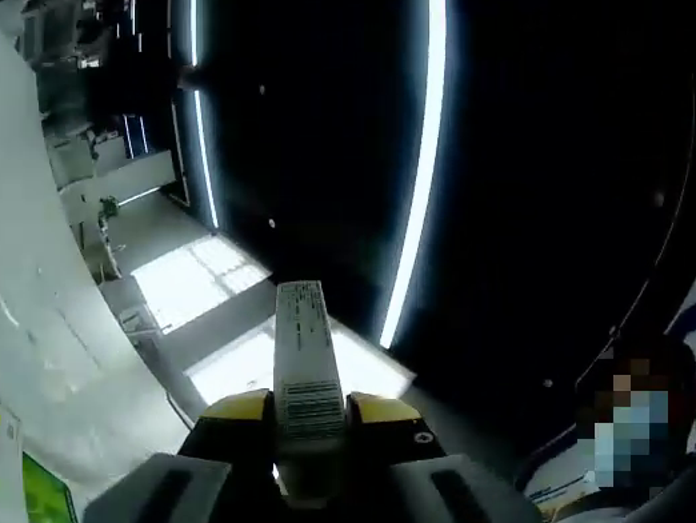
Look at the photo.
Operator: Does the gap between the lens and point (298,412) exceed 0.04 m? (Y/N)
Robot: Y
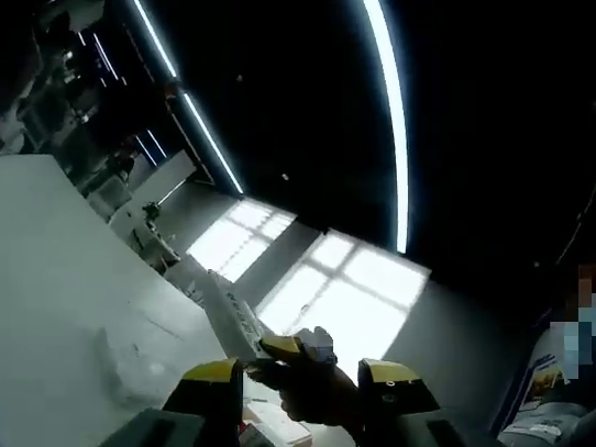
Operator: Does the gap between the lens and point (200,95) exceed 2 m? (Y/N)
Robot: Y
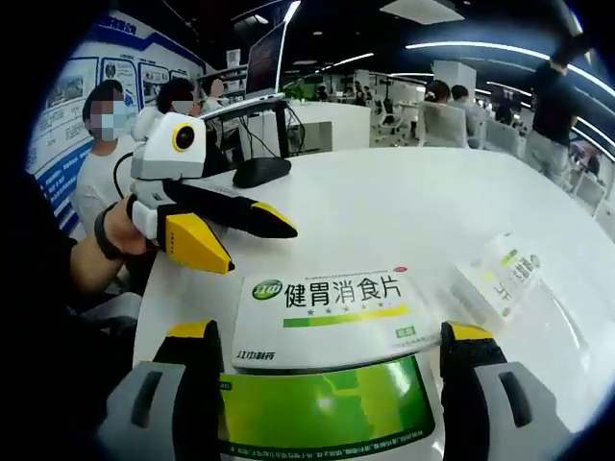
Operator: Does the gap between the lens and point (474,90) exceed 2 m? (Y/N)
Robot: Y
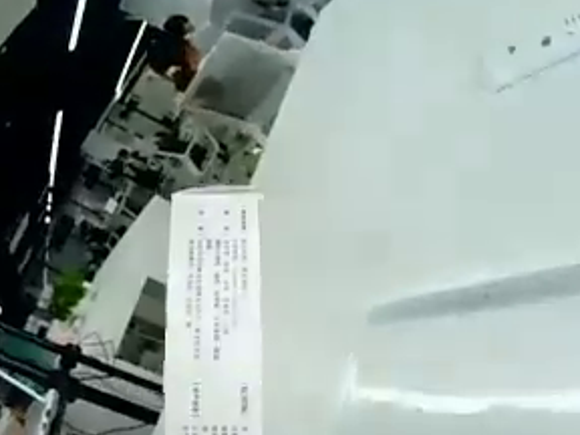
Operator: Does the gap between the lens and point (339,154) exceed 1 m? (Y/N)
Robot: N
